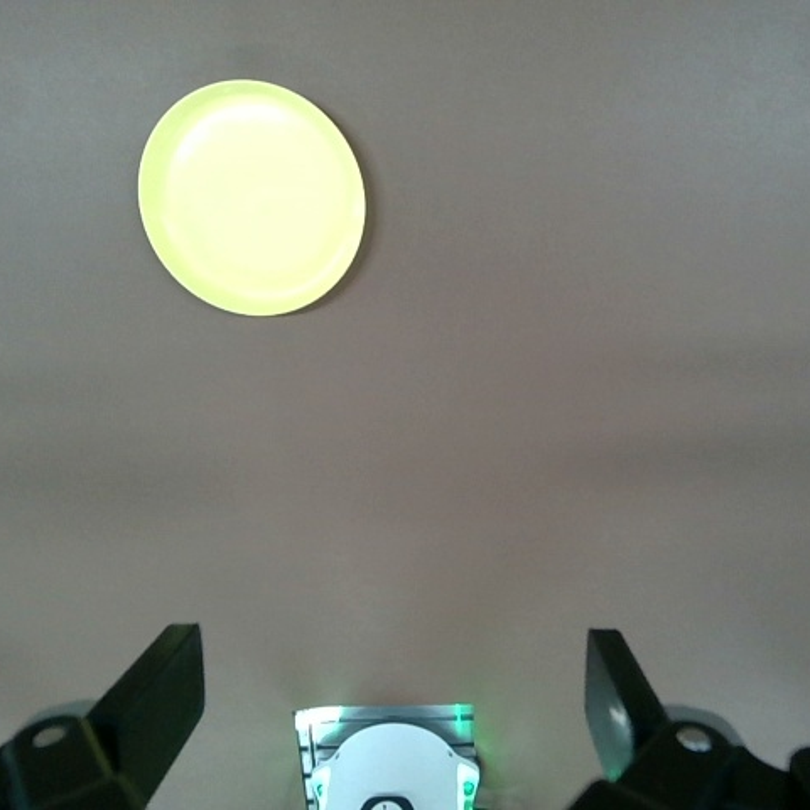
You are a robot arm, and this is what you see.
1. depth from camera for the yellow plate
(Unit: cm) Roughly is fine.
approximately 55 centimetres
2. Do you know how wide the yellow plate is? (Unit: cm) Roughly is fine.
approximately 19 centimetres
